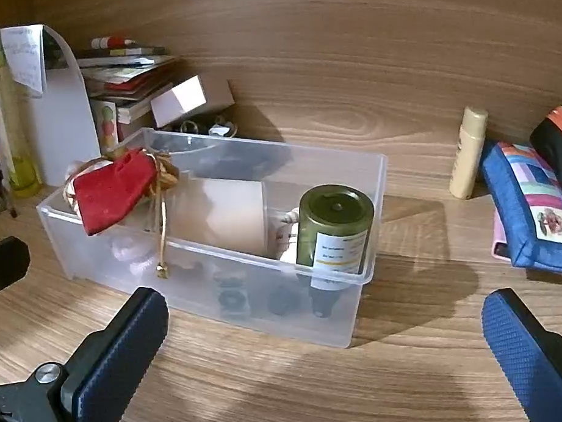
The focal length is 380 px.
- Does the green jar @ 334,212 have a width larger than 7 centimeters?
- no
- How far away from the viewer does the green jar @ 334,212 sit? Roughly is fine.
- About 0.20 meters from the camera.
